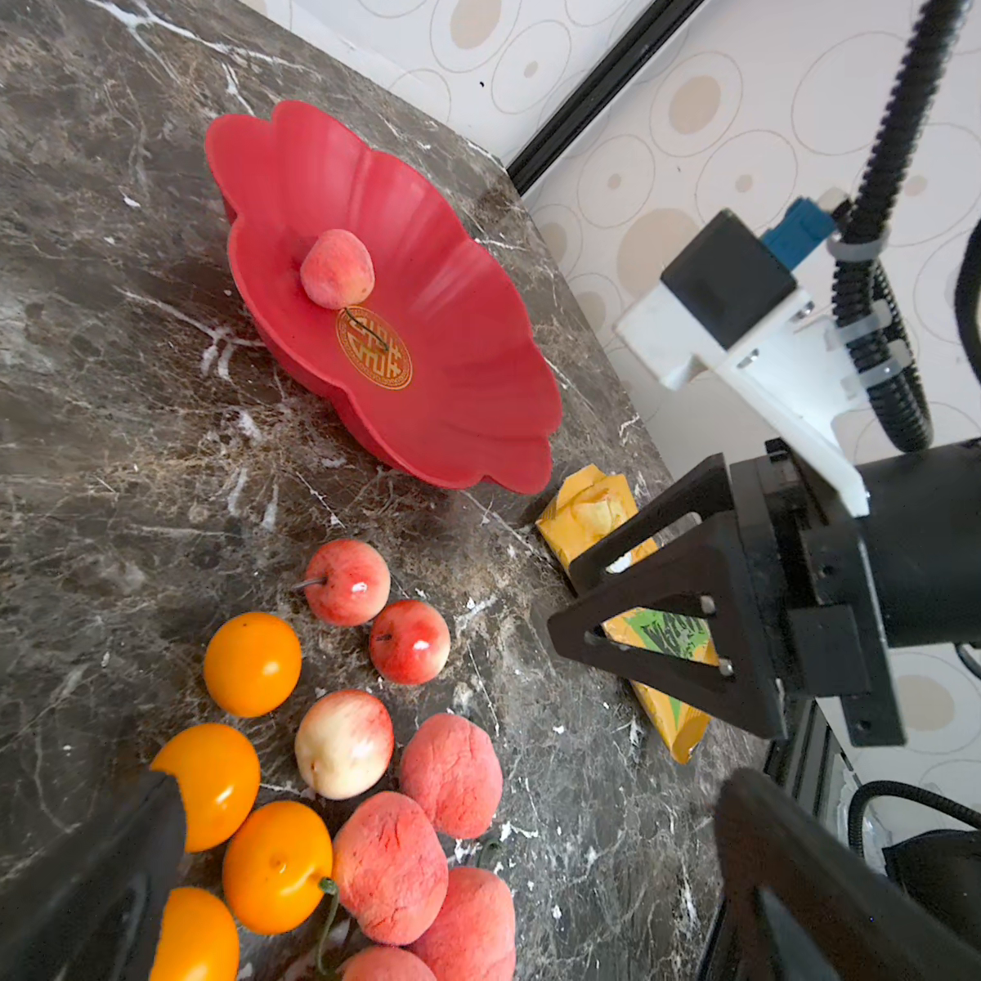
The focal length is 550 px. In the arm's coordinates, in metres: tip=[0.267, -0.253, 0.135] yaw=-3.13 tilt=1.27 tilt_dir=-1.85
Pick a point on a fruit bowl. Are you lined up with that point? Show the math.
Fruit bowl: pixel (474, 383)
Spot straight below the gripper: (168, 873)
Error right in the image ~ 0.122 m
Error up in the image ~ 0.289 m
Image right, in the arm's axes = (cos(yaw), sin(yaw)) = (cos(-3.13), sin(-3.13)) = (-1.000, -0.012)
Image up, in the arm's axes = (-sin(yaw), cos(yaw)) = (0.012, -1.000)
Move = error right * image right + error up * image up = 0.122 * (-1.000, -0.012) + 0.289 * (0.012, -1.000) = (-0.119, -0.290) m
Target = tip + move = (0.267, -0.253) + (-0.119, -0.290) = (0.148, -0.543) m
Distance to move = sqrt((-0.119)**2 + (-0.290)**2) = 0.313 m
Lined up (within 0.02 m)? 0.313 >= 0.02, so no
